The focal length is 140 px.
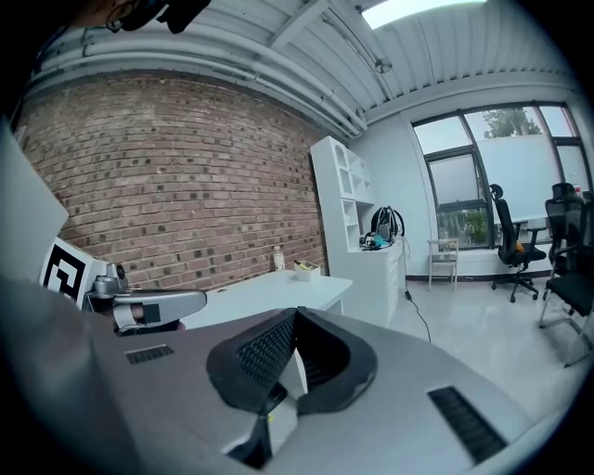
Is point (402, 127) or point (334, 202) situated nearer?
point (334, 202)

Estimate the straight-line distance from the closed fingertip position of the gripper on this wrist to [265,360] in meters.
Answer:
0.046

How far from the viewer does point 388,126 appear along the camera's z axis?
169.1cm

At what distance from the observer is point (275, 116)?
1154 millimetres

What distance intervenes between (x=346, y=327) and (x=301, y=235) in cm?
120.8

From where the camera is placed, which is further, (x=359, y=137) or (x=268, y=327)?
(x=359, y=137)

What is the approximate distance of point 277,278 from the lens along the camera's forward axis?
837mm

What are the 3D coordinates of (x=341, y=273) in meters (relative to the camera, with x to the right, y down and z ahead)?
(0.422, 0.334, 1.318)

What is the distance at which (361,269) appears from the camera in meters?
1.154

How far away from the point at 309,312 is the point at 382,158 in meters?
2.605

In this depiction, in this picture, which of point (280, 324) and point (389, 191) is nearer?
point (280, 324)

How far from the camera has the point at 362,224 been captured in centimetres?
207.2

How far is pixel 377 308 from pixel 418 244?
134.3cm

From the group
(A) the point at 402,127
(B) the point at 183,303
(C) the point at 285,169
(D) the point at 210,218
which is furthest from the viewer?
(A) the point at 402,127

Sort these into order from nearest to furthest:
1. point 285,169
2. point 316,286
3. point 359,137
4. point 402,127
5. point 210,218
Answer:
point 316,286, point 210,218, point 285,169, point 402,127, point 359,137

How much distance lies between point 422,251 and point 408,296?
740 millimetres

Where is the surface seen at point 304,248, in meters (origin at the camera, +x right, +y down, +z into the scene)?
(0.066, 0.085, 1.297)

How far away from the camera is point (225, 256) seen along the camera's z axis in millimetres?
828

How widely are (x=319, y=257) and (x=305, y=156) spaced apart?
110.4cm

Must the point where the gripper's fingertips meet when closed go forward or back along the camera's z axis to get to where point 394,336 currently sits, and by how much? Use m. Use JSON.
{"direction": "back", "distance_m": 0.048}

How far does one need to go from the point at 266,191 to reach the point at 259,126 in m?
0.632

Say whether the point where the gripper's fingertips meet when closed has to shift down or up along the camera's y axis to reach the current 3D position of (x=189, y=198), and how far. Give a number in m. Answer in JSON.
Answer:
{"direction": "up", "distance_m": 0.291}

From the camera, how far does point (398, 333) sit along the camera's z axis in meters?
0.060

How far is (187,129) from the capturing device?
0.652m

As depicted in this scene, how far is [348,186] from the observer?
136.0 centimetres

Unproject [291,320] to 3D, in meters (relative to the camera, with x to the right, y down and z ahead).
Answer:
(-0.004, 0.060, 0.095)

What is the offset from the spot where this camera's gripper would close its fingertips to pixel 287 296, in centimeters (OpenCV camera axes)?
(-3.8, 19.2, 46.9)
